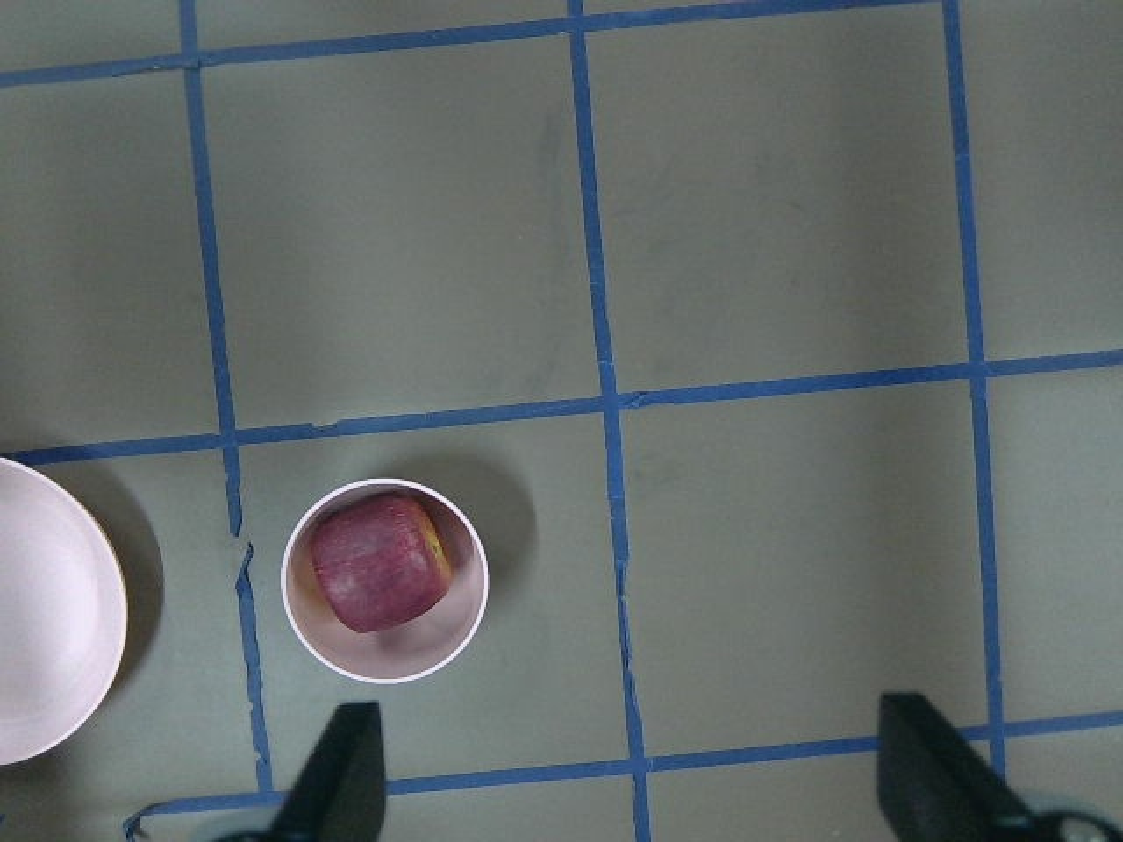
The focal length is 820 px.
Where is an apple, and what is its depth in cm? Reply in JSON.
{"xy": [379, 562], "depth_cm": 47.0}
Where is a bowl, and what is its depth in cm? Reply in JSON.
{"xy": [411, 649], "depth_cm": 49.5}
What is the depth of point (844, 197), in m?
0.510
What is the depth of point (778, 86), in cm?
50.6
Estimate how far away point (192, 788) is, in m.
0.527
